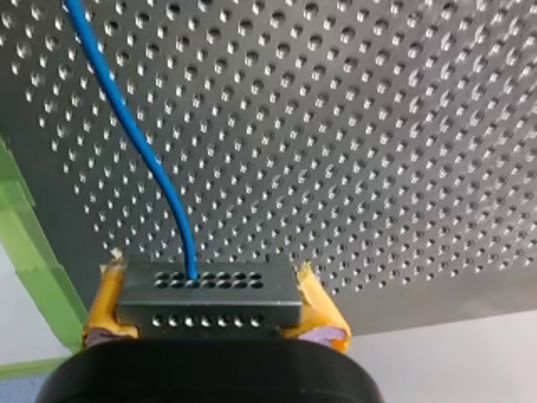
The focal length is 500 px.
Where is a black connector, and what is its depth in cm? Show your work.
Location: (210, 291)
Opposite edges: (119, 296), (299, 296)
Apparent span = 299 − 119 = 180 px
Real span ≈ 4.0 cm
Depth = focal length × real span / apparent span = 500 × 4.0 / 180 = 11.1 cm
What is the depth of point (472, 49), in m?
0.318
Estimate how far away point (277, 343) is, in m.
0.084
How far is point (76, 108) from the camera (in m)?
0.348
